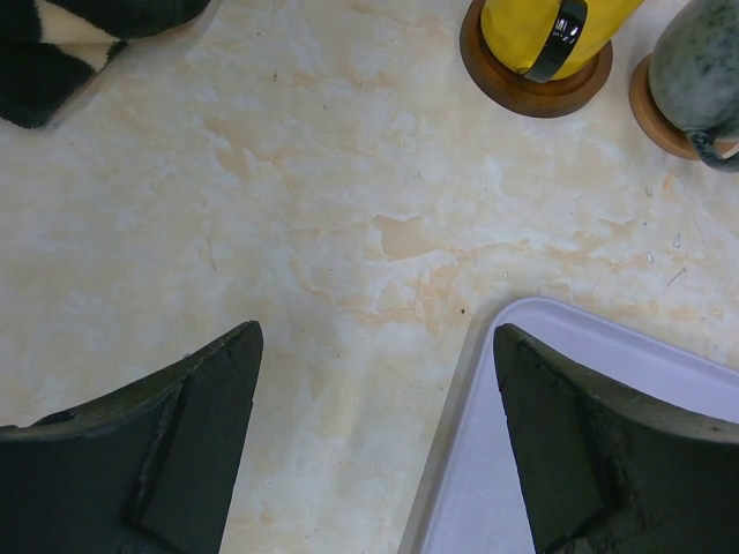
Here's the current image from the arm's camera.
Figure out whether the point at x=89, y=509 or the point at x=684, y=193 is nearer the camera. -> the point at x=89, y=509
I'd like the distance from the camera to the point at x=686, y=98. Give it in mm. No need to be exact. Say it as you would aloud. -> two hundred seventy-seven millimetres
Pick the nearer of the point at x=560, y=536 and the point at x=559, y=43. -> the point at x=560, y=536
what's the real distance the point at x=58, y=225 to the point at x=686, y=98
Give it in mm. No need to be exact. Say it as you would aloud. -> three hundred eighty-three millimetres
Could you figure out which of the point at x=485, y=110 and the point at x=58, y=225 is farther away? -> the point at x=485, y=110
